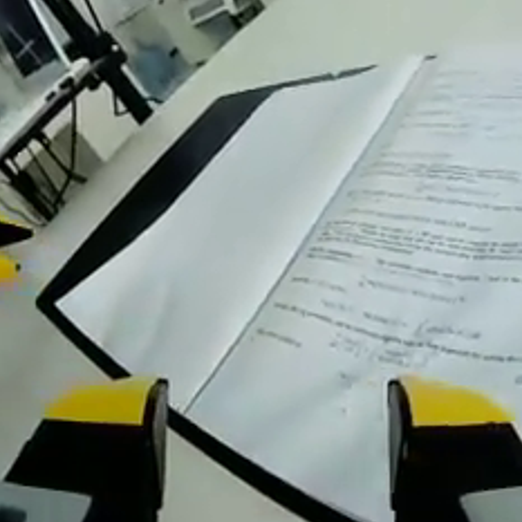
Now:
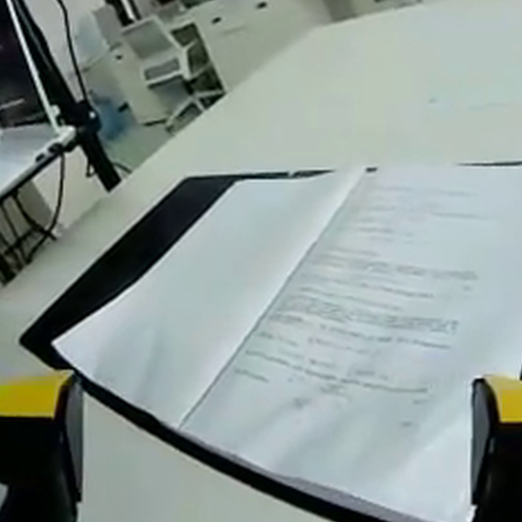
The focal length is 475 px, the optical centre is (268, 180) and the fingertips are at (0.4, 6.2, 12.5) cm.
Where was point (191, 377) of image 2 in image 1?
[205, 341]
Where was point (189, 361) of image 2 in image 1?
[205, 320]
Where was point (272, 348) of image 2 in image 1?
[309, 297]
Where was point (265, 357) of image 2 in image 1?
[299, 311]
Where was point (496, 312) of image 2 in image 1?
out of view
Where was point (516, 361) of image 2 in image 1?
out of view
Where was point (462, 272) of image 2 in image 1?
out of view
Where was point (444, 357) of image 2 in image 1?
out of view
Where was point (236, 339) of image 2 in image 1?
[264, 286]
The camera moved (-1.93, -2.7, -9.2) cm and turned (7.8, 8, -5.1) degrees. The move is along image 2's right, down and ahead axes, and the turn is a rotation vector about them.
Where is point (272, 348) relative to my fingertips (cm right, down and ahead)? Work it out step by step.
In image 1: (309, 297)
Lens distortion: small
Corrected for the turn = (309, 297) rotated by (-7.8, -8, 5.1) degrees = (229, 369)
Parallax in x = 229 - 272 = -43 px
Pixels from centre = 229 - 268 = -39 px
Depth = (focal length · move right - pixels from centre · move ahead) / parallax = (475 · (-1.93) - (-39) · (-9.2)) / (-43) = (-916.75 - 358.8) / (-43) = -1275.55 / (-43) = 29.7 cm
Right of the camera ≈ 0.3 cm
Down from the camera ≈ 11.0 cm
Offset = (right, down, depth) - fingertips = (0.3, 11.0, 29.7) - (0.4, 6.2, 12.5) = (-0.1, 4.8, 17.2) cm
Between the fingers? no
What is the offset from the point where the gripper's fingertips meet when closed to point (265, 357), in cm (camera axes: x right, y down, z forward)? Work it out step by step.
In image 1: (299, 311)
Lens distortion: small
Corrected for the turn = (299, 311) rotated by (-7.8, -8, 5.1) degrees = (217, 384)
Parallax in x = 217 - 265 = -48 px
Pixels from centre = 217 - 268 = -51 px
Depth = (focal length · move right - pixels from centre · move ahead) / parallax = (475 · (-1.93) - (-51) · (-9.2)) / (-48) = (-916.75 - 469.2) / (-48) = -1385.95 / (-48) = 28.9 cm
Right of the camera ≈ -0.2 cm
Down from the camera ≈ 11.4 cm
Offset = (right, down, depth) - fingertips = (-0.2, 11.4, 28.9) - (0.4, 6.2, 12.5) = (-0.6, 5.2, 16.4) cm
Between the fingers? no
